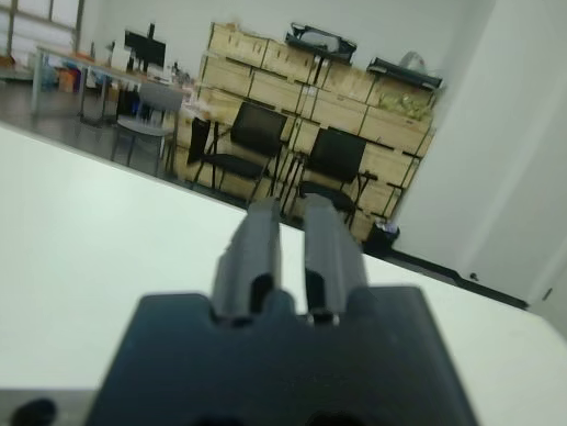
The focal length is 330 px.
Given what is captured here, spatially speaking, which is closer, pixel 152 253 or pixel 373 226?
pixel 152 253

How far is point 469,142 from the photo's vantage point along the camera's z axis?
208.0cm

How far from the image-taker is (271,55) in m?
2.420

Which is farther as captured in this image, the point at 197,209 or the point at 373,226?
the point at 373,226

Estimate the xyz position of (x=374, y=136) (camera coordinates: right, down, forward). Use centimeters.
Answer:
(65.2, -54.6, 232.3)

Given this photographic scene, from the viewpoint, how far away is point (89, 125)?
3213 millimetres

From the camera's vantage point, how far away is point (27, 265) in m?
0.320

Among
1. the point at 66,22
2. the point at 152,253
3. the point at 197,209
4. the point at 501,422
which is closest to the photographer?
the point at 501,422

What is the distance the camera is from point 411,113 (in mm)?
2242

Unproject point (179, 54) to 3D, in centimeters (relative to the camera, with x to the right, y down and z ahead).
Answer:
(-113.9, -173.5, 360.0)

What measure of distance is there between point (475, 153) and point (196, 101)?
6.806 feet

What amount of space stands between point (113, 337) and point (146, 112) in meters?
2.680

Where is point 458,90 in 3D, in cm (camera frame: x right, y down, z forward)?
(110.6, -77.1, 203.5)

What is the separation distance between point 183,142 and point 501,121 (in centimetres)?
215.8

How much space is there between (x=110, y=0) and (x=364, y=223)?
3818 millimetres

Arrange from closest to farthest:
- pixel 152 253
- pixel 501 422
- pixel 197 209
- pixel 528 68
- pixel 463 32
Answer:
pixel 501 422 → pixel 152 253 → pixel 197 209 → pixel 528 68 → pixel 463 32

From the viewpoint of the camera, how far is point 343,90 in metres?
2.322

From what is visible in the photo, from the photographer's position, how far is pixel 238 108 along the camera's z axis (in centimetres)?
256.9

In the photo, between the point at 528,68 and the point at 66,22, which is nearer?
the point at 528,68

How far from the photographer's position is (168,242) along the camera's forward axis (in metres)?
0.442

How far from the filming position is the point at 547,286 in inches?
84.62

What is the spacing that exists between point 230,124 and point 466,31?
5.843ft

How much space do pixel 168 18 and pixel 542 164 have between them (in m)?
3.744
